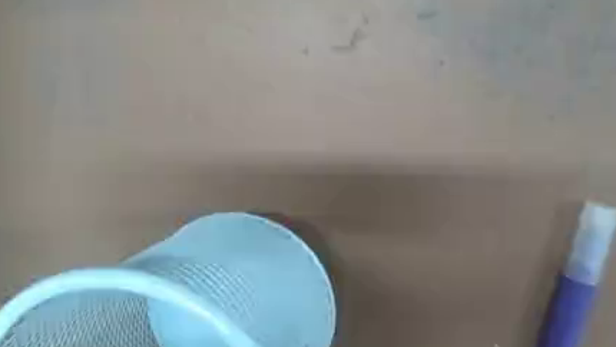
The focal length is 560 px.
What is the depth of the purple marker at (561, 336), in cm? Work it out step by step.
Real size ≈ 1.8 cm
Opposite edges: (540, 329), (579, 342)
Size in pixels = √((579 − 540)² + (342 − 329)²) = 41 px
Distance from the camera = focal length × real size ÷ size in pixels = 560 × 1.8 ÷ 41 = 24.6 cm
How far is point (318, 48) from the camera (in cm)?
23.9
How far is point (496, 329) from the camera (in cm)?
26.1
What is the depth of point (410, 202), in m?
0.251
